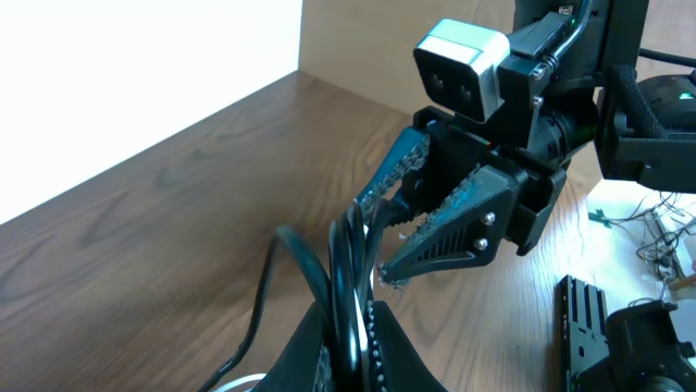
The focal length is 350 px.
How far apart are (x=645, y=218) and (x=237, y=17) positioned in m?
2.810

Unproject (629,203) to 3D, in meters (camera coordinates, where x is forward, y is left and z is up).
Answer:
(2.444, -1.948, -0.047)

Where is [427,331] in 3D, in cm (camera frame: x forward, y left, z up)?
(47.0, -10.3, -18.0)

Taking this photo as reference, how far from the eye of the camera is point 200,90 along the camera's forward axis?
0.694m

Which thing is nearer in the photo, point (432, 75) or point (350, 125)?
point (432, 75)

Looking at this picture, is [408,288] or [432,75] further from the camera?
[408,288]

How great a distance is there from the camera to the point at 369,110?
90.2 cm

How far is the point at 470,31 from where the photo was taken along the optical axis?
169mm

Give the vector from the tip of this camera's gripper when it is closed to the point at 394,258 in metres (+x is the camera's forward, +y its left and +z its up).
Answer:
(0.086, -0.023, 0.002)

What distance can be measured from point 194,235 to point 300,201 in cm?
17.7

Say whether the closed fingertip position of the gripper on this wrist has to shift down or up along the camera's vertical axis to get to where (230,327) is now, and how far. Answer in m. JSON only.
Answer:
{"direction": "down", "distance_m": 0.123}

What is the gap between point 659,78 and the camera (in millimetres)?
239

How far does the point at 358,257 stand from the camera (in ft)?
0.292

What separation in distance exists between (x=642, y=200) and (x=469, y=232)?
3009 mm

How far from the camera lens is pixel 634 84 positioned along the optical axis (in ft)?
0.694

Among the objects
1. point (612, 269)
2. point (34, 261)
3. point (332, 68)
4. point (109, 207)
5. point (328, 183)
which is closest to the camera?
point (34, 261)

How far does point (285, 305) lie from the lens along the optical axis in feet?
1.504

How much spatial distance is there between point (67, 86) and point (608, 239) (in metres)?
2.619

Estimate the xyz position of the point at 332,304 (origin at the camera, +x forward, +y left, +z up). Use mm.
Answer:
(78, 4, -24)

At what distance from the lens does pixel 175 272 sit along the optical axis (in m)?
0.462

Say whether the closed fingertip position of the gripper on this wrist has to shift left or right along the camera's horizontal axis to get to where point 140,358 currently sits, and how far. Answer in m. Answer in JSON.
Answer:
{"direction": "left", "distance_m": 0.225}

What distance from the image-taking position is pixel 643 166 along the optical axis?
21.5cm

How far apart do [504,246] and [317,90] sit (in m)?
0.597

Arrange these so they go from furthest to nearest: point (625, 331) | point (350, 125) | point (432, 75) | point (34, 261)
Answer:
point (350, 125), point (34, 261), point (625, 331), point (432, 75)

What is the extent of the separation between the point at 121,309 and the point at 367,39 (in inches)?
29.44

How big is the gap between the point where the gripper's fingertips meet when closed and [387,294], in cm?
42.3

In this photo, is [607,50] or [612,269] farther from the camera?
[612,269]
